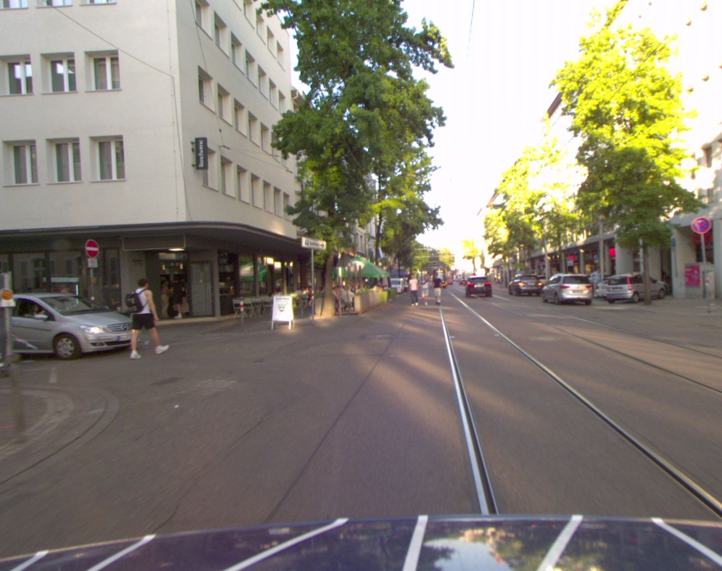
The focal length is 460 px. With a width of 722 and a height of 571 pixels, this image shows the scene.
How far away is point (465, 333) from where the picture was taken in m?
13.2

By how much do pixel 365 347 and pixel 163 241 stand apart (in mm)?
10235

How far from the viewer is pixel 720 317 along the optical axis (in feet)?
45.8

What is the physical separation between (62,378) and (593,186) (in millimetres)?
21437

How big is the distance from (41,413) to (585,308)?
19433 millimetres

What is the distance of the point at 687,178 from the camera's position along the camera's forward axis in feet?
63.2

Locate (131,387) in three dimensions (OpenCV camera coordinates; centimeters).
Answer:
(-394, 181, 873)

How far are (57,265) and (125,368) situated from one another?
16.4 metres

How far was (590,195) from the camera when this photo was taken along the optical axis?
2087cm

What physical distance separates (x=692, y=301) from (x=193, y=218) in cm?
2240

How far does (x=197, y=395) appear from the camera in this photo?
24.8 ft

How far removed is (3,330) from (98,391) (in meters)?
2.98

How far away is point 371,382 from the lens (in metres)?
7.61

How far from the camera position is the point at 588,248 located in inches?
1668

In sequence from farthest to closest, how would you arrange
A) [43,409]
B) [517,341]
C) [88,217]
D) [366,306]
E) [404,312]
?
1. [366,306]
2. [404,312]
3. [88,217]
4. [517,341]
5. [43,409]

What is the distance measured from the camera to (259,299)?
2451 centimetres

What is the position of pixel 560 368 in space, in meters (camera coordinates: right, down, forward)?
(3.47, 1.43, 7.39)

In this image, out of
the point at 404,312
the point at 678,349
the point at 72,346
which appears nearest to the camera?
the point at 678,349

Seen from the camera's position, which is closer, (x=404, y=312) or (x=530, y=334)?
(x=530, y=334)

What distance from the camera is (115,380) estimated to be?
31.0 ft

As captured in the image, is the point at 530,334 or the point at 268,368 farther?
the point at 530,334

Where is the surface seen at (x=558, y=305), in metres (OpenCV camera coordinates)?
(10.23, 1.02, 22.14)

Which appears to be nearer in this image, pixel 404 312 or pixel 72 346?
pixel 72 346
